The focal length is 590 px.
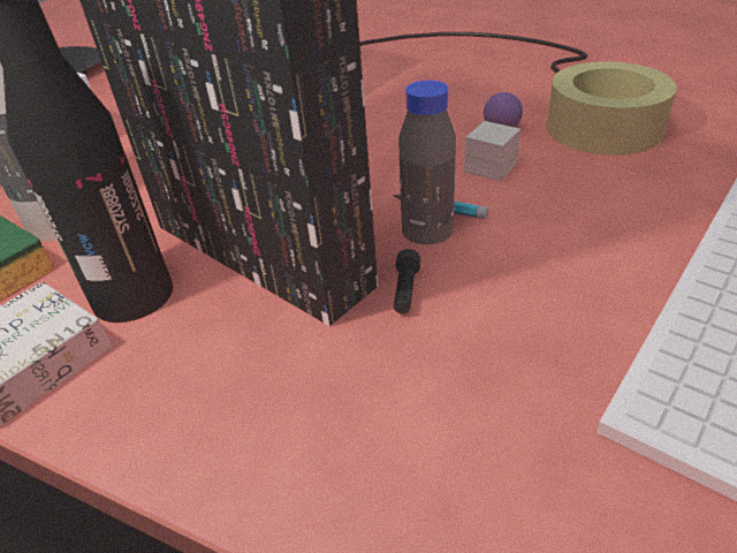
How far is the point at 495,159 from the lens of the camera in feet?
1.735

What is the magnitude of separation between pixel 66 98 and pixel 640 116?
18.46 inches

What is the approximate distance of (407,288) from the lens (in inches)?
16.27

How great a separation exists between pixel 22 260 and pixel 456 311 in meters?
0.333

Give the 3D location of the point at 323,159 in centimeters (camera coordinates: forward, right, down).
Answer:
(33.8, -2.6, -6.7)

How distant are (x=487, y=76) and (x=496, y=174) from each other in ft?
0.825

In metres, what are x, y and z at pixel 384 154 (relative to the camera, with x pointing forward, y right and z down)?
(0.594, 0.016, -0.122)

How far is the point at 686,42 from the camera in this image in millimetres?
778

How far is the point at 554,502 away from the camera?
0.299 meters

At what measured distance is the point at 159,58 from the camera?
370 mm

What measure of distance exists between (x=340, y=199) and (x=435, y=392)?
13.1 centimetres

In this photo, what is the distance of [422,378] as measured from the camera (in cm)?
36.8

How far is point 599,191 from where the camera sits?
51.7cm

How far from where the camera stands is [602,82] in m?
0.614

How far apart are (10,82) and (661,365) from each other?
40.0cm

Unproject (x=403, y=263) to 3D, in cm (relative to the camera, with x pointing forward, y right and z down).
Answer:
(43.6, 2.6, -1.0)

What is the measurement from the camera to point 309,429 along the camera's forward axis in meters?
0.344
